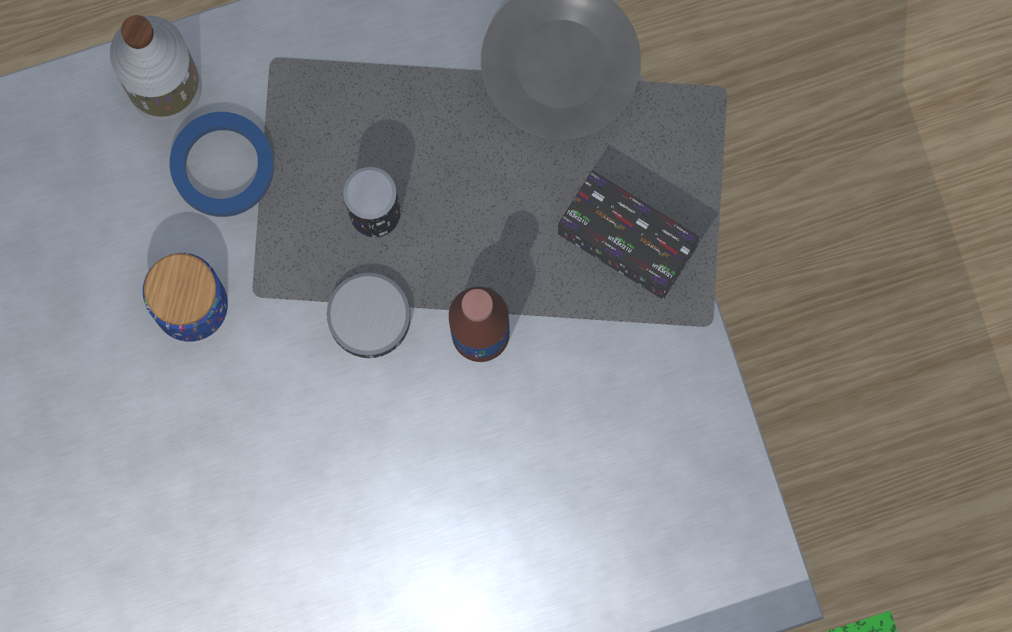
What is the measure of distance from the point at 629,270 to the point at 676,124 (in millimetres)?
178

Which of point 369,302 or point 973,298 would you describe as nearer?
point 369,302

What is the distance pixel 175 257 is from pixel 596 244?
0.426 m

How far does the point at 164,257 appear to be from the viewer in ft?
13.248

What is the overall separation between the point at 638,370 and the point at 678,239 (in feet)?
0.499

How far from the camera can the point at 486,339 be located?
4.000 m

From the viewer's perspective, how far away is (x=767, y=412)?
5.046m

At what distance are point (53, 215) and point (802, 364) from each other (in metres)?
1.227

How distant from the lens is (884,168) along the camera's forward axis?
5083 mm

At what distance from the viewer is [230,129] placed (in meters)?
4.174

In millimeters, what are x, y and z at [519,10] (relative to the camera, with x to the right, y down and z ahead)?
(14, -316, 4179)

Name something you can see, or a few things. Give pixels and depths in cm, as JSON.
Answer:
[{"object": "box", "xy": [628, 235], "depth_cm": 408.7}, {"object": "jar", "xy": [185, 297], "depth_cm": 403.2}]

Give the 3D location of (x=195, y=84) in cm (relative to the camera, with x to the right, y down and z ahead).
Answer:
(-31.7, -23.6, 412.7)

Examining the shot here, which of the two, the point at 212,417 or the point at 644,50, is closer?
the point at 212,417

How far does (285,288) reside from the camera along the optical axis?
163.76 inches

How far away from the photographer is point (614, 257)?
4.085 m

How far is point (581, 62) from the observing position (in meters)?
4.183
